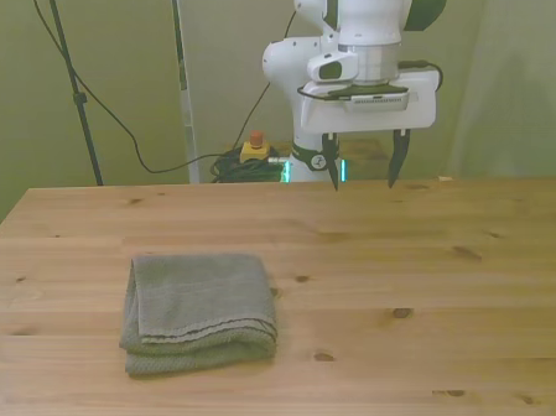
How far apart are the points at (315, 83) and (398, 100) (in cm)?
12.7
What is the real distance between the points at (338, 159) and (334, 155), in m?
0.009
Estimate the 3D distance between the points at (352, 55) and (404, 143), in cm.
16.3
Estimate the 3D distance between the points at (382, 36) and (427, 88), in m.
0.11
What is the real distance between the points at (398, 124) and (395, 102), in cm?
3.3
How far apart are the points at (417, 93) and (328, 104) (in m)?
0.13
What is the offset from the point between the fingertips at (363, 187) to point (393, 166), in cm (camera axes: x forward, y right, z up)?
-2.9, 3.9, 3.1
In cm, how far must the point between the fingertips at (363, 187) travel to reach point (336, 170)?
5.9
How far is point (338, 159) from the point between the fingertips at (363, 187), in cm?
7.0
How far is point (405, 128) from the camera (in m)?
0.72
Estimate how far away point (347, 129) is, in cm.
72.0
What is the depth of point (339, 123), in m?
0.71
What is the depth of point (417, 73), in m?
0.69
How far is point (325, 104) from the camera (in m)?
0.71
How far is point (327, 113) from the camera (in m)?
0.71
